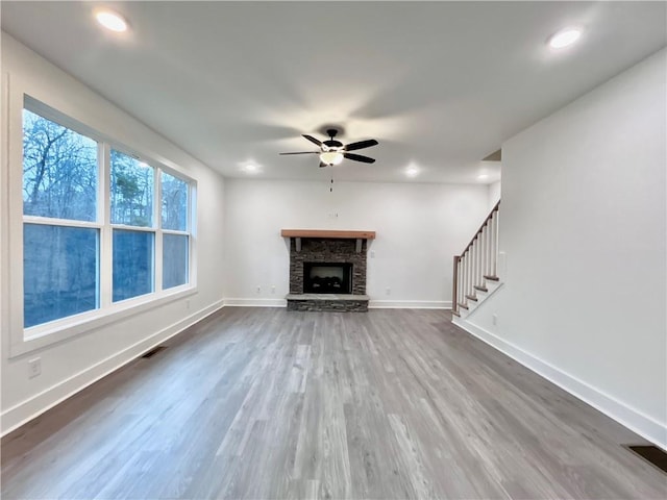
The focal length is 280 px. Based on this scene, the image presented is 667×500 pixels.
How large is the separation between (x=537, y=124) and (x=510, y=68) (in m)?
1.27

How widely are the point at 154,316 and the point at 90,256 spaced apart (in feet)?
3.70

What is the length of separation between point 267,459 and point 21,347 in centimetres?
189

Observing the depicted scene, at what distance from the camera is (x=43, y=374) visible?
209cm

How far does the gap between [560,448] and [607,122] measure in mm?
2502

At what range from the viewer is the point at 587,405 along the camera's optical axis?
90.6 inches

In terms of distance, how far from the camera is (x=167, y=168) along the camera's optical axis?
12.3ft

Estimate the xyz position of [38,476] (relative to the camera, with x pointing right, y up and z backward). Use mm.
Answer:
(-1584, -1215, -1486)

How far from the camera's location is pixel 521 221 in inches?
128

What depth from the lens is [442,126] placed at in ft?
10.2

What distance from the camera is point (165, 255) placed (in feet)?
12.6

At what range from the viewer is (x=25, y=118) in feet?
6.74

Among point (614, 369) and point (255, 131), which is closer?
point (614, 369)

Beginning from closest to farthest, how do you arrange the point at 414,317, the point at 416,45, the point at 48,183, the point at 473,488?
1. the point at 473,488
2. the point at 416,45
3. the point at 48,183
4. the point at 414,317

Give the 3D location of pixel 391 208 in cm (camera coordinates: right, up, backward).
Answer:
(124, 88, -594)

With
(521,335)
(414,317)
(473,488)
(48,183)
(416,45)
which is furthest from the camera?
(414,317)

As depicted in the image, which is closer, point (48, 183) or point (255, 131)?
point (48, 183)

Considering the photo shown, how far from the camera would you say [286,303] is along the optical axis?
586 centimetres

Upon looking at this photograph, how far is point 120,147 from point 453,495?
13.1ft

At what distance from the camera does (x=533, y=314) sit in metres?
3.02

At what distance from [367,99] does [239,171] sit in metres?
3.38

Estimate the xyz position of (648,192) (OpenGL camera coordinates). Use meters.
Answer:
(2.23, 0.41, -1.96)

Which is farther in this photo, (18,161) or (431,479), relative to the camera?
(18,161)
